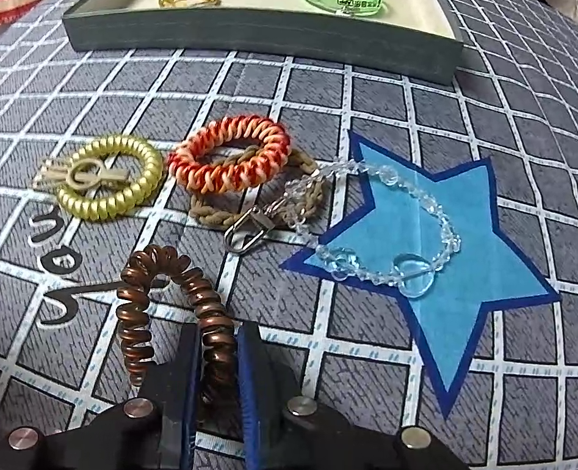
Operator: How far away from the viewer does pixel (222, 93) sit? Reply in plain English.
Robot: The distance from the camera to pixel (222, 93) is 8.2 inches.
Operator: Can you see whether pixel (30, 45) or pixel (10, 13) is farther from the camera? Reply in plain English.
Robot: Checking pixel (30, 45) against pixel (10, 13), the farther from the camera turns out to be pixel (10, 13).
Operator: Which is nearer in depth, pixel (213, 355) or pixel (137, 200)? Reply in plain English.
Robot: Checking pixel (213, 355) against pixel (137, 200), the one with less depth is pixel (213, 355).
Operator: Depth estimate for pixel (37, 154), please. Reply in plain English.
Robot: From where the picture was taken, pixel (37, 154) is about 7.1 inches away.
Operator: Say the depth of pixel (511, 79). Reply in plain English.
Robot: In this image, the depth of pixel (511, 79) is roughly 9.7 inches.
